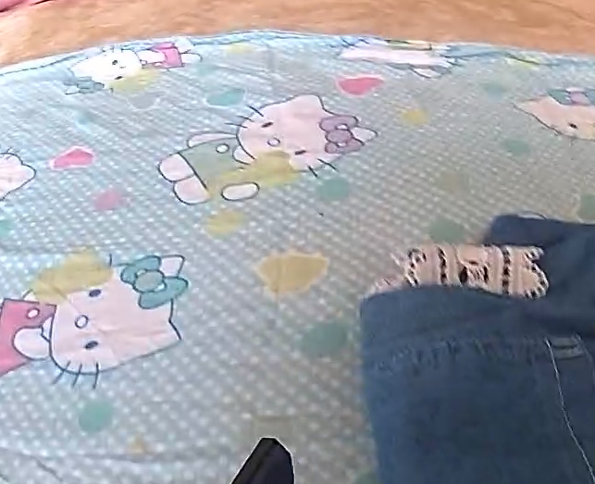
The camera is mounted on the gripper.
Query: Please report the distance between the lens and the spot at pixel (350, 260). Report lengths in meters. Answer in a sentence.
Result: Its depth is about 0.289 m.
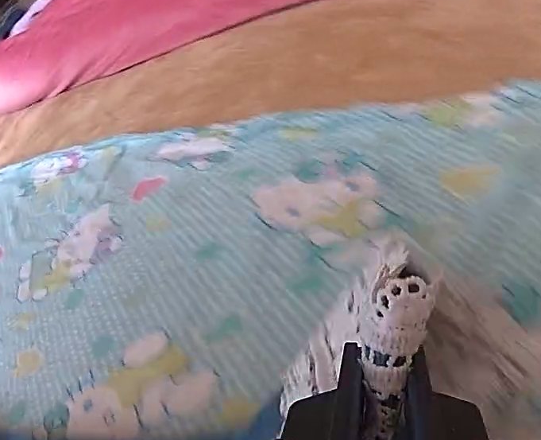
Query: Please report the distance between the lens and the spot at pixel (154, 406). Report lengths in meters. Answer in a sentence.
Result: Its depth is about 0.267 m.
